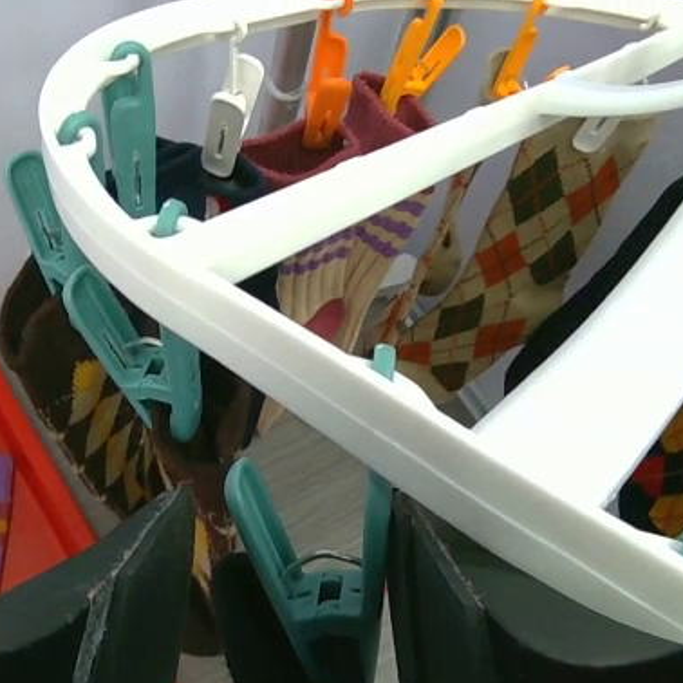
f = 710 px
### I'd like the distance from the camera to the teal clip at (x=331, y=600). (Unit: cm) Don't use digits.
Fourteen centimetres

